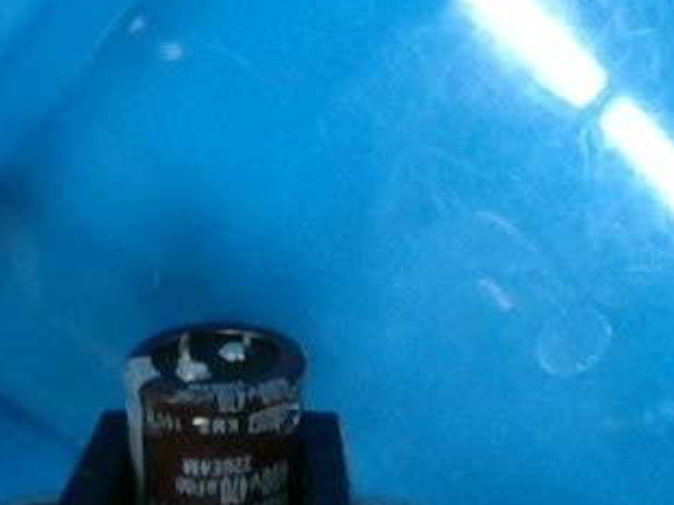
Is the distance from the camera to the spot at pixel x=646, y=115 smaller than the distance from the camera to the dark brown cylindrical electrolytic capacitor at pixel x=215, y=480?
Nope
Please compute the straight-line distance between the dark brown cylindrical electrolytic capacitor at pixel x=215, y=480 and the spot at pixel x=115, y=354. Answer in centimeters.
About 4.4 centimeters
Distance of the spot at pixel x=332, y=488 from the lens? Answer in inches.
About 5.3 inches
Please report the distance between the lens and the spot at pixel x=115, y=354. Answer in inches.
About 6.7 inches
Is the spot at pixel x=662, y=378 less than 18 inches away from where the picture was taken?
Yep
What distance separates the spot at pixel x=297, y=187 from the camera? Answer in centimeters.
About 16.1 centimeters
